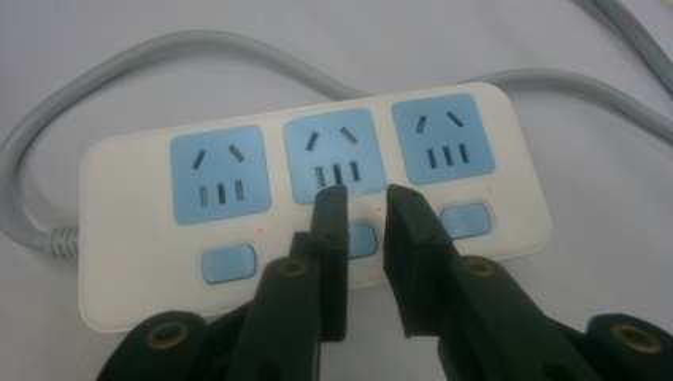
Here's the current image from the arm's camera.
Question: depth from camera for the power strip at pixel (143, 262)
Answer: Roughly 114 millimetres

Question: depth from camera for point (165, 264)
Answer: Roughly 114 millimetres

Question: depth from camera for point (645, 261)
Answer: Roughly 150 millimetres

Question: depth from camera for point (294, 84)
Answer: Roughly 164 millimetres

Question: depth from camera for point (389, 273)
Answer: Roughly 90 millimetres

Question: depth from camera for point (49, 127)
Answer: Roughly 156 millimetres

